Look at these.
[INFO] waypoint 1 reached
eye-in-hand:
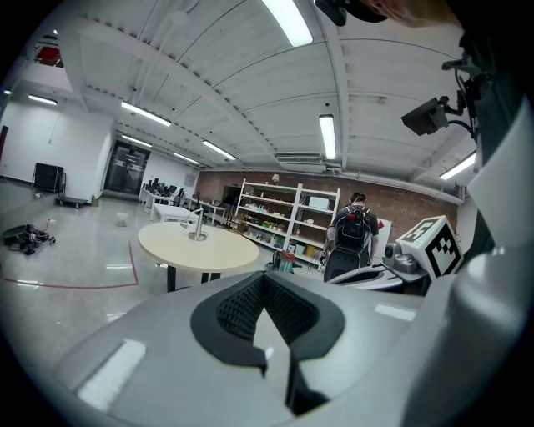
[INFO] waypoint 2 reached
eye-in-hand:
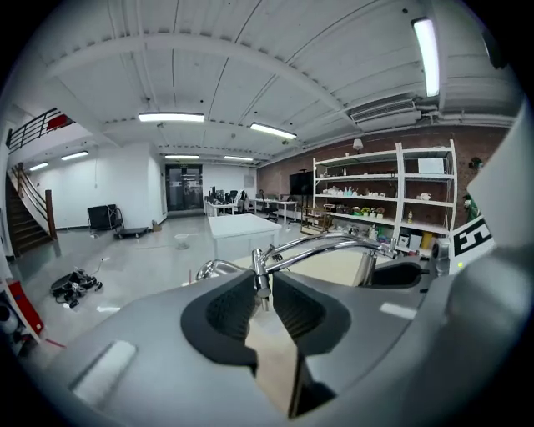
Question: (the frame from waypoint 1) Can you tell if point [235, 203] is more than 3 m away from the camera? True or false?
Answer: true

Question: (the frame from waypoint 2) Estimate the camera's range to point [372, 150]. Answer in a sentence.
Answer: The z-distance from the camera to point [372, 150] is 2.32 m.

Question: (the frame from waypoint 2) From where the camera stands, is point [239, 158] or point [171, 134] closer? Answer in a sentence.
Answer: Between point [239, 158] and point [171, 134], the one more in the foreground is point [171, 134].

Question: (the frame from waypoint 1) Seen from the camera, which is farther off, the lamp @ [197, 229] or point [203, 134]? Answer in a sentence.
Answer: Of the lamp @ [197, 229] and point [203, 134], the one sitting further away is point [203, 134].

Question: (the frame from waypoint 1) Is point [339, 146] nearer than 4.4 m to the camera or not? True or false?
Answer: true

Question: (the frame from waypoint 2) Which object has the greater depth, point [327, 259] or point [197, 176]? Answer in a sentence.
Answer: Of point [327, 259] and point [197, 176], the more remote from the camera is point [197, 176].

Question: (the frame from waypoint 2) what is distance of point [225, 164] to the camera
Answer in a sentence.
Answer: The range from the camera to point [225, 164] is 5.39 m.

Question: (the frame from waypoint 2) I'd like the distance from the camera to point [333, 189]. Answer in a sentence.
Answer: From where the picture was taken, point [333, 189] is about 3.01 m away.

